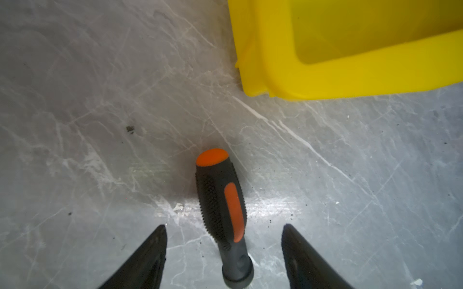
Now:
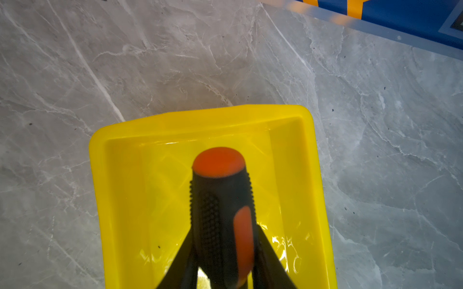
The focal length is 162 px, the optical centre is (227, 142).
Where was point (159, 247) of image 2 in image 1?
out of view
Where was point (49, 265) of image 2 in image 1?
out of view
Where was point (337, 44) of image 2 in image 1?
out of view
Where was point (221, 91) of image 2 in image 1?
out of view
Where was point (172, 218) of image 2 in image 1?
out of view
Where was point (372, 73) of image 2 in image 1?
out of view
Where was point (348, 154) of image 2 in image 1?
out of view
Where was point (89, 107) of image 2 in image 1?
out of view
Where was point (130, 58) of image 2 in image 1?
out of view
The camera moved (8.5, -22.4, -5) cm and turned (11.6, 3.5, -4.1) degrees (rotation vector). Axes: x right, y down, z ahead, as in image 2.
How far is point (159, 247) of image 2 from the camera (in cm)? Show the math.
In image 1: out of view, so can't triangulate
Depth by eye ≈ 18.4 cm
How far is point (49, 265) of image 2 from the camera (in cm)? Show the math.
In image 1: out of view, so can't triangulate
Depth by eye ≈ 17.1 cm
